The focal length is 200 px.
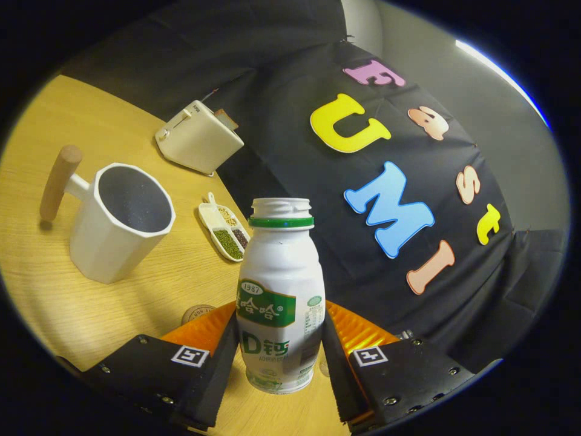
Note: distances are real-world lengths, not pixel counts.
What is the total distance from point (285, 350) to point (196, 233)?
246 mm

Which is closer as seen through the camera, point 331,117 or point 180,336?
point 180,336

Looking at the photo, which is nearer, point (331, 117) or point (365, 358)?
point (365, 358)

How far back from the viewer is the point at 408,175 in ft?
2.203

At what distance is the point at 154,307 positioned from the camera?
13.0 cm

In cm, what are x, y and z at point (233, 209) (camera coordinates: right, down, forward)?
(-14.8, -2.7, 50.4)

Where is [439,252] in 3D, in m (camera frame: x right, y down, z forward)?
(0.633, 0.156, 0.654)

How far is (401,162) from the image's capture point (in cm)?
67.4

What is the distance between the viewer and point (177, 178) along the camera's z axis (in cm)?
36.4

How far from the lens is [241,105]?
0.743 m

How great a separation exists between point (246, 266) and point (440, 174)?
901 mm

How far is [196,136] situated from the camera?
1.222 ft

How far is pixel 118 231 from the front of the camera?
81 millimetres

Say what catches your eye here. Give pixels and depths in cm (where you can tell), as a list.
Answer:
- wooden worktop [54, 303]
- cup [123, 221]
- toaster [198, 138]: 38.1 cm
- uncapped bottle [282, 290]: 9.2 cm

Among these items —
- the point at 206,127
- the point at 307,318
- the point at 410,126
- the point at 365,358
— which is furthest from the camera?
the point at 410,126

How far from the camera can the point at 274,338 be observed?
9.2 cm

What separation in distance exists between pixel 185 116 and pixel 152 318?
0.451 metres

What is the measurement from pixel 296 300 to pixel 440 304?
98.7 cm
